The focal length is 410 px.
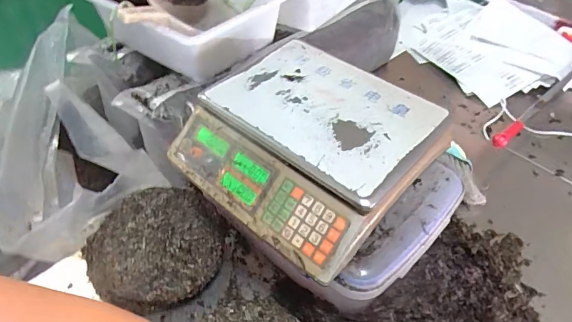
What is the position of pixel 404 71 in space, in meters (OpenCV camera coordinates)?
(0.355, -0.267, 1.213)

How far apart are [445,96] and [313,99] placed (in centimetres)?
63.4

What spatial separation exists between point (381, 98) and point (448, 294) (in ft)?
1.014

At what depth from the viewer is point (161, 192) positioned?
2.373 feet

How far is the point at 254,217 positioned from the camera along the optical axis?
0.560 metres

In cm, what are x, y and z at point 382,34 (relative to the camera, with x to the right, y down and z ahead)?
(26.4, -34.7, 111.5)

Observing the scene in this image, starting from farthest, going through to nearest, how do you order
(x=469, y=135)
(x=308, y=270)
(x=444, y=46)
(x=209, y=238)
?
1. (x=444, y=46)
2. (x=469, y=135)
3. (x=209, y=238)
4. (x=308, y=270)

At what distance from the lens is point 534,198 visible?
3.017 ft

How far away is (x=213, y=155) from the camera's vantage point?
62.0 centimetres

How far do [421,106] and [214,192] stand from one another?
335 millimetres

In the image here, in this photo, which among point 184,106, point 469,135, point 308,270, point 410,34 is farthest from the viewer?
point 410,34

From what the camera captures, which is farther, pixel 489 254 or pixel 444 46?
pixel 444 46

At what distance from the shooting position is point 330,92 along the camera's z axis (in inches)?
24.90

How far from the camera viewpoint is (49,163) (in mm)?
998

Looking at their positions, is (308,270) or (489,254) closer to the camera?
(308,270)

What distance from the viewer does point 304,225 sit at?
20.95 inches

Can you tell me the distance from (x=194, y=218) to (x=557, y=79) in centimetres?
101.0

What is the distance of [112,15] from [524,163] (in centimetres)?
93.9

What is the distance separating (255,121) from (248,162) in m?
0.060

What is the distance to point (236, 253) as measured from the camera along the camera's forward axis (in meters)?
0.743

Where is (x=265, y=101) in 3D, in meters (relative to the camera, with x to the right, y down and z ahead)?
(-0.031, -0.091, 0.625)

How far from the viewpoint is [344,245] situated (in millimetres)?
507

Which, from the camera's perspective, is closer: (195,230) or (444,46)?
(195,230)
